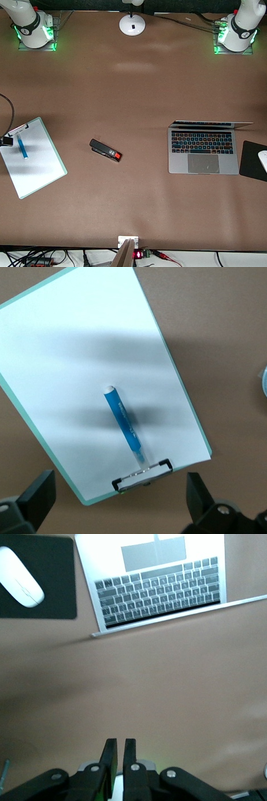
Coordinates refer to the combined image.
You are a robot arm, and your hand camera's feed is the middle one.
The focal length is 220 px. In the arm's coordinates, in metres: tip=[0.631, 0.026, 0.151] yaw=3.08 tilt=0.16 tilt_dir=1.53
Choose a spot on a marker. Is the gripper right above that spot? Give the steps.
Marker: at (123, 425)
Spot straight below the gripper: (128, 408)
Gap right in the image ≈ -0.007 m
Gap up in the image ≈ -0.018 m
Image right, in the arm's axes = (cos(yaw), sin(yaw)) = (cos(3.08), sin(3.08)) = (-0.998, 0.062)
Image up, in the arm's axes = (-sin(yaw), cos(yaw)) = (-0.062, -0.998)
Move = gap right * image right + gap up * image up = -0.007 * (-0.998, 0.062) + (-0.018) * (-0.062, -0.998) = (0.008, 0.018) m
Target = tip + move = (0.631, 0.026) + (0.008, 0.018) = (0.639, 0.044) m
Length of the move = sqrt(0.008^2 + 0.018^2) = 0.01970 m
Lined up (within 0.02 m)? 0.01970 < 0.02, so yes
